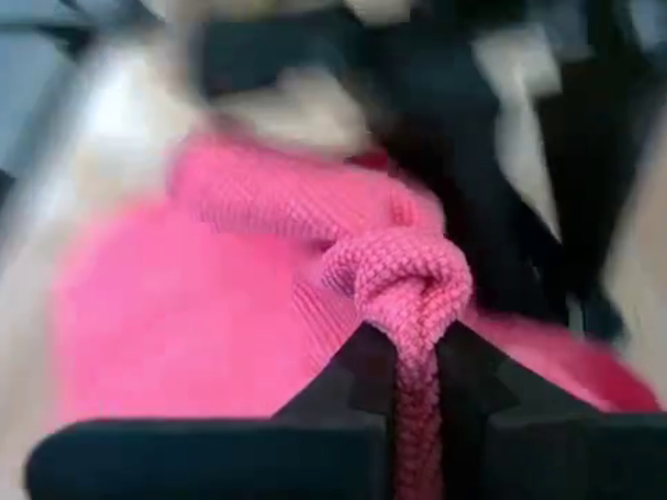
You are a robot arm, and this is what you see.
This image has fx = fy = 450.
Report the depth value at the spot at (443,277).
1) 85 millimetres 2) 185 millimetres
1) 85 millimetres
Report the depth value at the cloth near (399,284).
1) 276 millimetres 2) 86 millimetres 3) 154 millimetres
2) 86 millimetres
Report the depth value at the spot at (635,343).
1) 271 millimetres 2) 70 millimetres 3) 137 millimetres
3) 137 millimetres
